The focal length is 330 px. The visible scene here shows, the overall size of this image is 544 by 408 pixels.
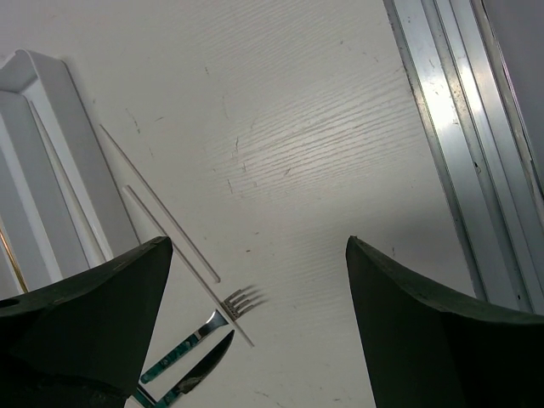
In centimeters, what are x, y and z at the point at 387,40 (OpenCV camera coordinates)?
(9.6, -14.0, 27.5)

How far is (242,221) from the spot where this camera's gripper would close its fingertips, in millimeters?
197

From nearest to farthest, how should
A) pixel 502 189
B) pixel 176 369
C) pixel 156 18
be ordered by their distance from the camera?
pixel 502 189 < pixel 156 18 < pixel 176 369

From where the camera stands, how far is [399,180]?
0.28 m

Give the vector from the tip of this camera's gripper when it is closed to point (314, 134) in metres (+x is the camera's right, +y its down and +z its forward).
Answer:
(0.045, -0.085, 0.156)

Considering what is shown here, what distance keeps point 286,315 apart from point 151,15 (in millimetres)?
345

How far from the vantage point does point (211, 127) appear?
0.34m

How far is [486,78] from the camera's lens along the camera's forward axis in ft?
0.88

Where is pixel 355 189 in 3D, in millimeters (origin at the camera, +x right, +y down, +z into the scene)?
(75, -18, 300)

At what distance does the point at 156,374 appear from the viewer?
41.7 centimetres

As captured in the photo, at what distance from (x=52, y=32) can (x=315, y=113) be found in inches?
13.58

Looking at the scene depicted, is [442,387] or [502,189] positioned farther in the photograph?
[502,189]

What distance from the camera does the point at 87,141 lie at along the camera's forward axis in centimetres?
37.7

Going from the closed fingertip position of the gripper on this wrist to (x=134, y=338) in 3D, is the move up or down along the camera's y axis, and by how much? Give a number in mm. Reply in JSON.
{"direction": "down", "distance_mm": 27}

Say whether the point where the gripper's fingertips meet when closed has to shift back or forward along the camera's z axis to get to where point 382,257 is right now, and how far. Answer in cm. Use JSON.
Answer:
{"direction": "back", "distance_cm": 3.0}

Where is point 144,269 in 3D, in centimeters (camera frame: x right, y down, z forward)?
(-4.6, 2.2, 12.0)

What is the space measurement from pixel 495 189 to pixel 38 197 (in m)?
0.48

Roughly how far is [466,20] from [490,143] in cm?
10.1

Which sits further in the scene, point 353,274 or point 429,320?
point 353,274

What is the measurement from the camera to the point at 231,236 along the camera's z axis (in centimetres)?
35.2

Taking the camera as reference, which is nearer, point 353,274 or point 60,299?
point 60,299

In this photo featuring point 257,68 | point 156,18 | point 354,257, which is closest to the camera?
point 354,257

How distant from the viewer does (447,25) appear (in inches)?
10.60

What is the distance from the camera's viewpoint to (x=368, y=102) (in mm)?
286

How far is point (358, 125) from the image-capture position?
29.1 centimetres

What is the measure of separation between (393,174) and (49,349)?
27.1cm

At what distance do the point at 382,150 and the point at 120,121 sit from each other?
0.957 ft
